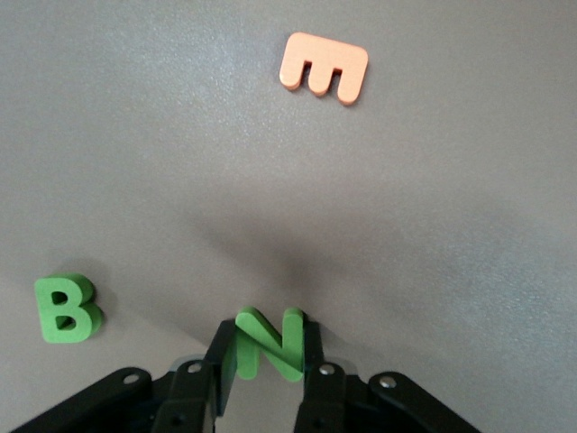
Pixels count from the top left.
What depth does the camera see the surface at x=540, y=122 at?
1) 285 mm
2) 136 mm
Answer: 2) 136 mm
Is the surface at x=318, y=400 in excess of 40 mm from the lens?
1) Yes
2) No
Answer: 1) Yes
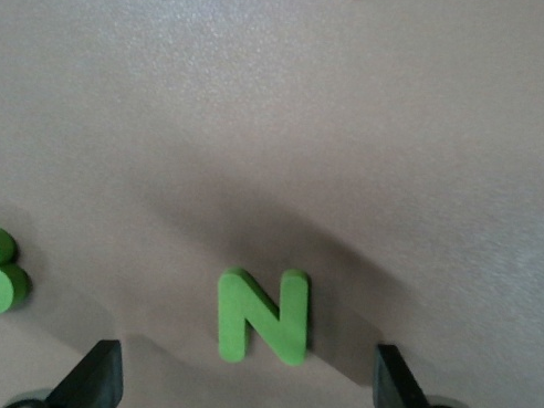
What depth does the camera see the surface at x=393, y=144 at?
1) 136 mm
2) 62 mm
Answer: 1) 136 mm
Is the surface at x=145, y=147 in excess of 90 mm from the lens?
1) No
2) Yes
Answer: 2) Yes
